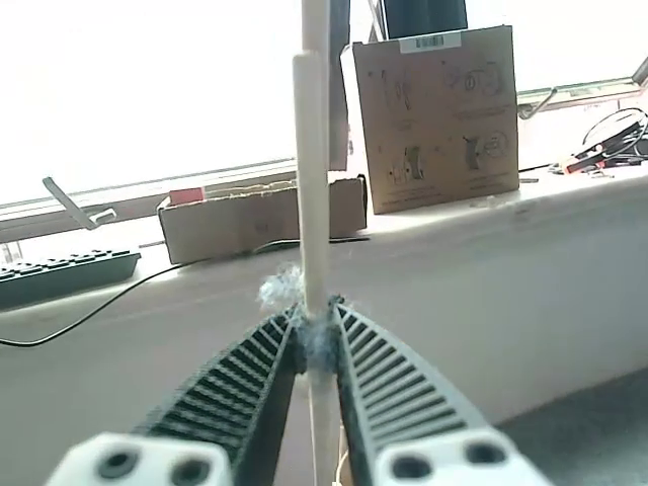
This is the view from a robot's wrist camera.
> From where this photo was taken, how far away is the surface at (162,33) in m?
0.643 metres.
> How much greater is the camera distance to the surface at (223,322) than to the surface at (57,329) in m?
0.066 metres.
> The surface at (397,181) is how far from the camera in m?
0.508 metres.
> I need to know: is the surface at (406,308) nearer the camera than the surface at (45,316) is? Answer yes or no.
No.
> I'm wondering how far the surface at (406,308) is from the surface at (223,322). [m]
0.193 metres.
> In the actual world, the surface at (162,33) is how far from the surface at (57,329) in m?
0.459 metres.
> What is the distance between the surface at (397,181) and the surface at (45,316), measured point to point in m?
0.357 metres.
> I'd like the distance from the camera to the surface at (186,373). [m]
0.421 metres.
